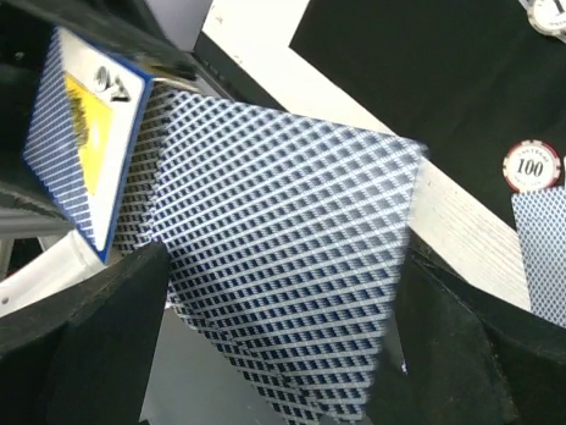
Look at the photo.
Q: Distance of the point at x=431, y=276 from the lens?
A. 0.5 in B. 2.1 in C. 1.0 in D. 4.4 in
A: D
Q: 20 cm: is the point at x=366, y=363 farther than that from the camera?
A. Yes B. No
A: B
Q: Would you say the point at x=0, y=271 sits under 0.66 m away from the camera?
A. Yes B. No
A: B
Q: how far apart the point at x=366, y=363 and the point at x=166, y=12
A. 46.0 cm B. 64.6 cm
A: B
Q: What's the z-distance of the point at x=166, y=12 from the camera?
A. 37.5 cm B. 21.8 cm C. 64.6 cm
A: C
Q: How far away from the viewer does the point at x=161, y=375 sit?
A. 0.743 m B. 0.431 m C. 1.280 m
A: A
